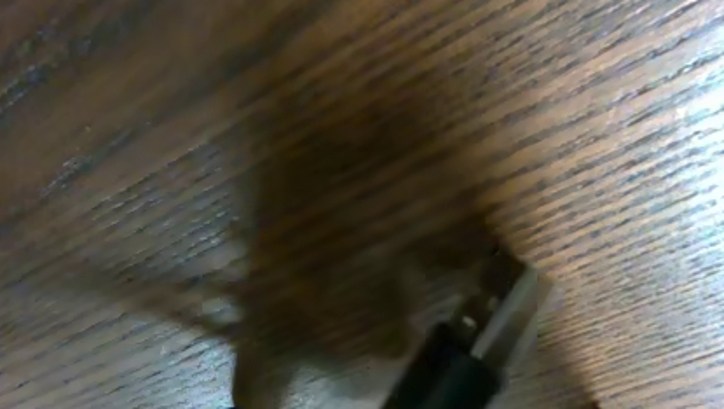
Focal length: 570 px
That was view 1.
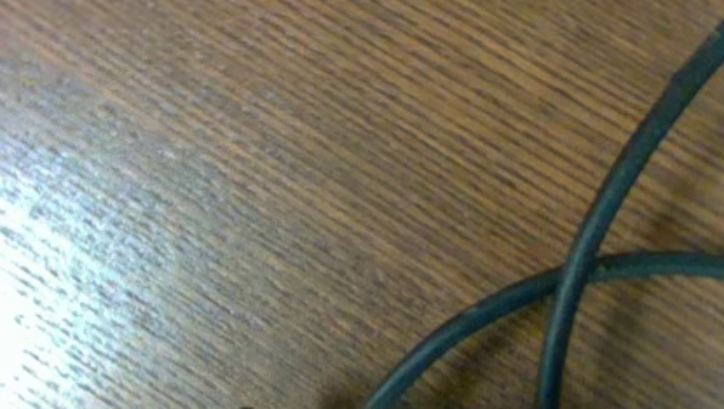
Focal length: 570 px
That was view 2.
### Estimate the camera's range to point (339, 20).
~10.9cm

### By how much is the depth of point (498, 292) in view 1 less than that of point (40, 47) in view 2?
4.8cm

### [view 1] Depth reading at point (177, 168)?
~6.9cm

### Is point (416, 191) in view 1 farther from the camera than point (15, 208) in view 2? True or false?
false

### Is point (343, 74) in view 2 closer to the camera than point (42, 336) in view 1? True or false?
false

